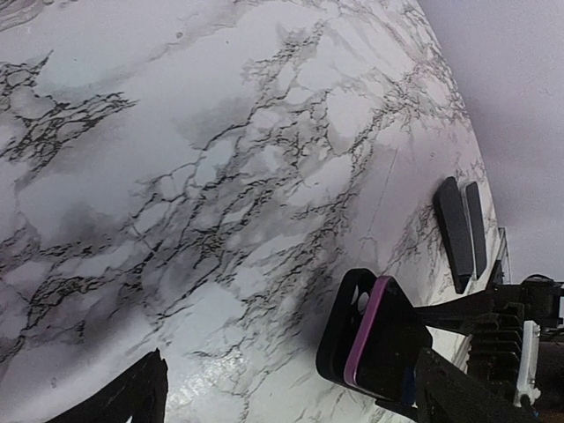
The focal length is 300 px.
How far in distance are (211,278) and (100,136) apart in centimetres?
9.2

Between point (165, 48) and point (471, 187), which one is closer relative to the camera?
point (165, 48)

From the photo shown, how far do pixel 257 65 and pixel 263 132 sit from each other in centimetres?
5.1

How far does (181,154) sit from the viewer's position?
148mm

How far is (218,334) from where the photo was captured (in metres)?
0.149

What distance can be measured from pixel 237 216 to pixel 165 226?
4.2cm

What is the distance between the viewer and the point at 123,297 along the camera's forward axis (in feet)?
0.400

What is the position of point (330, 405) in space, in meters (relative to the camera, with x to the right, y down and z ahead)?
(0.032, 0.141, 0.191)

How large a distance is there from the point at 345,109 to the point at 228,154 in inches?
4.75

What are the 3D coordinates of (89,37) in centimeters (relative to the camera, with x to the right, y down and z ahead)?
(-10.8, -9.8, 11.7)

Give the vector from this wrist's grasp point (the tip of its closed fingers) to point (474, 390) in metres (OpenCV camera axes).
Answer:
(0.049, -0.007, -0.033)

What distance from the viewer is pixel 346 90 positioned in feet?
0.787

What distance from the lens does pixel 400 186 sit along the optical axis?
272 mm

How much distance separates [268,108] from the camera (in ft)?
0.610

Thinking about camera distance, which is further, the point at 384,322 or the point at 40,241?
the point at 384,322

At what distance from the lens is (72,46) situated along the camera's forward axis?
0.111 m

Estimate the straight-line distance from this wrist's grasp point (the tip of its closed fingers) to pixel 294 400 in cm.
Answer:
10.6

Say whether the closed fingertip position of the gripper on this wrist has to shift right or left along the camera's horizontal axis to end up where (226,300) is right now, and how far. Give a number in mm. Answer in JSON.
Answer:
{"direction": "left", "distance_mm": 34}

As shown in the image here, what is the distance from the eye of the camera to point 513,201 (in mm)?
537

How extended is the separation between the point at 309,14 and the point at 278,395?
30.3 cm

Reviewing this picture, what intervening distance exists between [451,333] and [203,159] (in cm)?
36.0

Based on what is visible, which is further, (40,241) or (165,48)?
(165,48)

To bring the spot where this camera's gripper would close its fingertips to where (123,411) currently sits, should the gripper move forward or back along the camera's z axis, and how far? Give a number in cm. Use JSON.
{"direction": "back", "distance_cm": 3.0}

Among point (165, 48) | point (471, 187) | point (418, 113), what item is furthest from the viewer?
point (471, 187)

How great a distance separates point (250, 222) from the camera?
16.9 cm

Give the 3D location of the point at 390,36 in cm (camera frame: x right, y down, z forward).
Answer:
(13.2, -23.1, 31.7)

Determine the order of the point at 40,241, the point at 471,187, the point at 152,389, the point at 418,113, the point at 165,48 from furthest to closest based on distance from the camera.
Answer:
the point at 471,187, the point at 418,113, the point at 165,48, the point at 40,241, the point at 152,389
